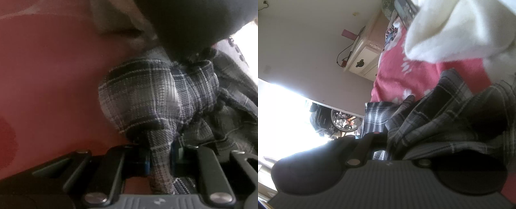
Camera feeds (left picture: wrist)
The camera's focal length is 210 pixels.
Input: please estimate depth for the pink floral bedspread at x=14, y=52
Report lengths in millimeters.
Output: ~148 mm
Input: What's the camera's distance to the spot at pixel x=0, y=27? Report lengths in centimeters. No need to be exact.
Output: ~15 cm
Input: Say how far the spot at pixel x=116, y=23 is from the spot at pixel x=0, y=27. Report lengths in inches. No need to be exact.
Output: ~4 in
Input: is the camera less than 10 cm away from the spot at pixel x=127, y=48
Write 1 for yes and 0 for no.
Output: 0
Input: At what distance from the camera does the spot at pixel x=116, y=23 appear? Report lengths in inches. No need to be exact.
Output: ~7 in
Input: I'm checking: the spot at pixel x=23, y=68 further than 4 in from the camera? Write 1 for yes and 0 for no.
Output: 1
